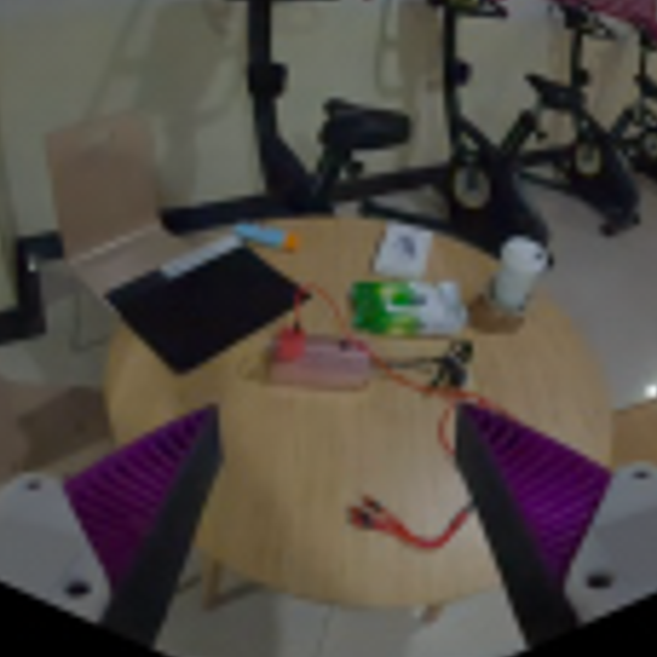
### Distance of the white cup at column 521, row 273 from the lens? Reply in plain English.
The camera is separated from the white cup at column 521, row 273 by 0.90 m.

### Distance of the surface at column 458, row 210 from the lens? Reply in plain English.
The camera is separated from the surface at column 458, row 210 by 2.64 m.

### Distance of the surface at column 613, row 239 from the lens? Reply in plain English.
The camera is separated from the surface at column 613, row 239 by 2.96 m.

### Distance of the wooden table at column 273, row 446 from the lens? Reply in plain English.
The camera is separated from the wooden table at column 273, row 446 by 0.72 m.

### Distance of the surface at column 66, row 325 from the lens? Reply in plain English.
The camera is separated from the surface at column 66, row 325 by 1.83 m.

### Distance of the surface at column 602, row 216 from the lens? Reply in plain English.
The camera is separated from the surface at column 602, row 216 by 3.19 m.

### Measure the wooden table at column 273, row 446 to the surface at column 602, row 216, straight line. Reply in plain English.
The actual distance between the wooden table at column 273, row 446 and the surface at column 602, row 216 is close to 3.34 m.

### Depth-wise, which is further back, the surface at column 608, row 233 or the surface at column 267, row 383? Reply in plain English.
Between the surface at column 267, row 383 and the surface at column 608, row 233, the one that lies farther from the camera is the surface at column 608, row 233.

